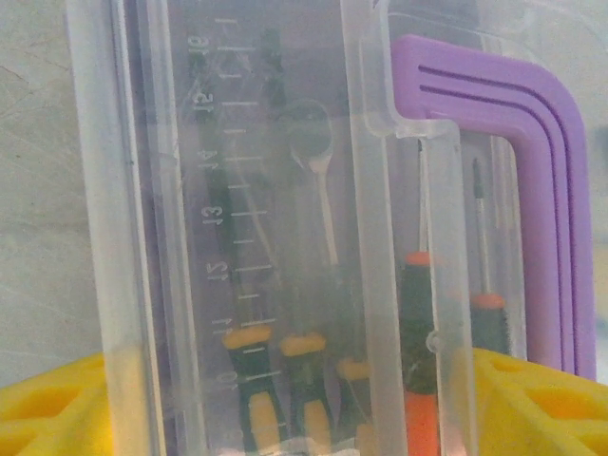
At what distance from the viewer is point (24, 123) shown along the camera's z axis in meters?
0.158

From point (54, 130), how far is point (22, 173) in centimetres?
2.3

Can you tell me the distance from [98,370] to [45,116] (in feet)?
0.442

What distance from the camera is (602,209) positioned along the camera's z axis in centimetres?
26.9

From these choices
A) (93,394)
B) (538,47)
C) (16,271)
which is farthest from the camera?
(538,47)

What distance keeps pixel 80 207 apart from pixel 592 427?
0.609 ft

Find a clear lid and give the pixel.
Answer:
(256,190)

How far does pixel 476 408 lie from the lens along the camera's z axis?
0.274 feet

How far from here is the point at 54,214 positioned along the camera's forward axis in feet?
0.534

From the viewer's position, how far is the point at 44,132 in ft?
0.529

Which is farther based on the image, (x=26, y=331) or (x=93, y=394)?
(x=26, y=331)

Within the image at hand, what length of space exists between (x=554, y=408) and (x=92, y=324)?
0.570ft

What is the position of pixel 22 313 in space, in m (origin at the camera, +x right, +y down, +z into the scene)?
(-0.118, 0.036, 0.158)

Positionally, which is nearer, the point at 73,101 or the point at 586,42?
the point at 73,101

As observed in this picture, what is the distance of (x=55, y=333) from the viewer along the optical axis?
16.2 cm

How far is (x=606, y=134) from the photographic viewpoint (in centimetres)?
27.0

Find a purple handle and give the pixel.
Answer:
(551, 190)

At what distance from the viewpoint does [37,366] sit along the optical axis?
0.160 metres

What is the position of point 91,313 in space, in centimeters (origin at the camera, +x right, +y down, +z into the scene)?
(-9.4, 3.8, 16.8)
